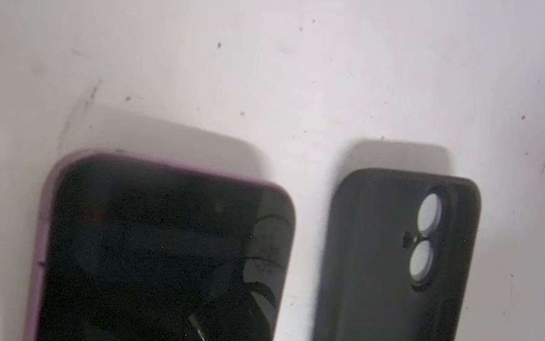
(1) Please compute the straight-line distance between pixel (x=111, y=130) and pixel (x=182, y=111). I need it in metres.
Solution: 0.020
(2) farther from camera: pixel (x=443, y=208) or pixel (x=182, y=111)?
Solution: pixel (x=443, y=208)
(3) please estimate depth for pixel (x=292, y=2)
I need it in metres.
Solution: 0.131
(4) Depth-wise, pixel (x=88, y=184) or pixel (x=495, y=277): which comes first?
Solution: pixel (x=88, y=184)
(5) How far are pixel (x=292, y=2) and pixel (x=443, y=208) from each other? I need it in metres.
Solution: 0.107
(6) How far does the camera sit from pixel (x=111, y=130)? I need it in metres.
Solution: 0.095
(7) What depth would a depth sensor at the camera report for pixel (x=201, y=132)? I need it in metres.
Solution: 0.112
